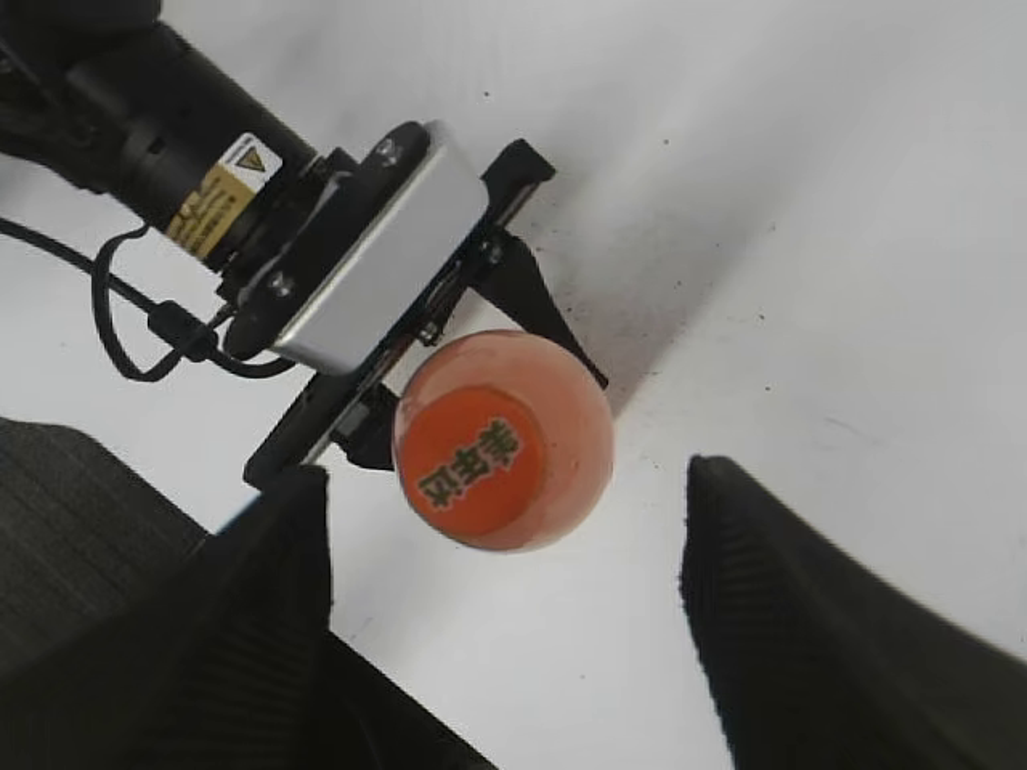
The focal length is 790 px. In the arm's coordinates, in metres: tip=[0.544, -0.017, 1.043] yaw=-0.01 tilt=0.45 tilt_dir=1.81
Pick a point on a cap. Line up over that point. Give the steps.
Cap: pixel (477, 454)
Spot straight below the gripper: (525, 489)
Error right in the image ≈ -0.010 m
Error up in the image ≈ 0.007 m
Image right, in the arm's axes = (cos(yaw), sin(yaw)) = (cos(-0.01), sin(-0.01)) = (1.000, -0.010)
Image up, in the arm's axes = (-sin(yaw), cos(yaw)) = (0.010, 1.000)
Move = error right × image right + error up × image up = -0.010 × (1.000, -0.010) + 0.007 × (0.010, 1.000) = (-0.010, 0.007) m
Goal = tip + move = (0.544, -0.017) + (-0.010, 0.007) = (0.534, -0.010) m
Distance to move = √((-0.010)² + 0.007²) = 0.012 m
Lined up before the move (within 0.02 m)? 0.012 < 0.02, so yes
